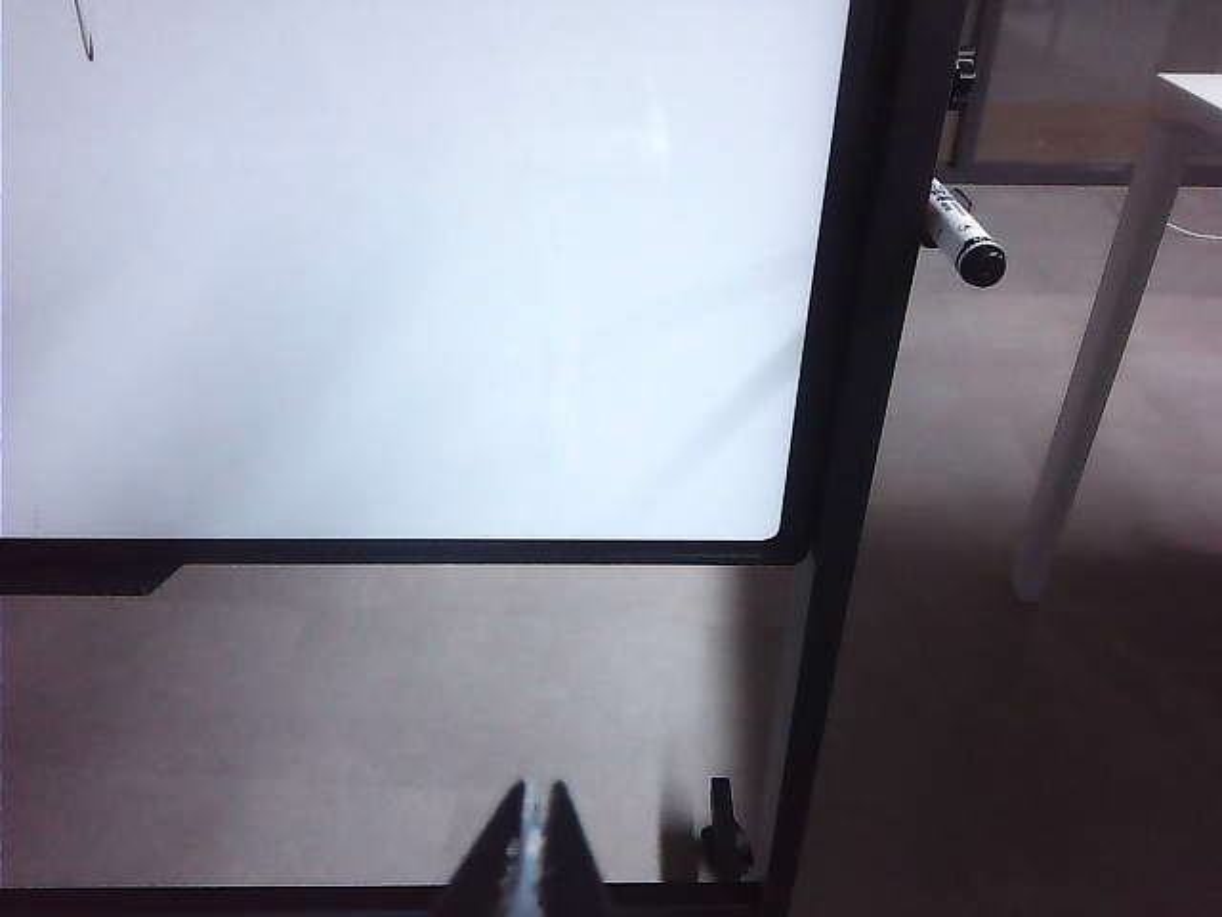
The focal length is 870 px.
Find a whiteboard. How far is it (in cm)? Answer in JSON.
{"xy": [367, 268], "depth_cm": 36.6}
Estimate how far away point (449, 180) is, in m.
0.345
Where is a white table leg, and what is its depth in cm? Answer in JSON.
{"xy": [1159, 167], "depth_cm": 102.8}
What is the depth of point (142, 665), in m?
1.329
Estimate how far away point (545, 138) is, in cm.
33.6
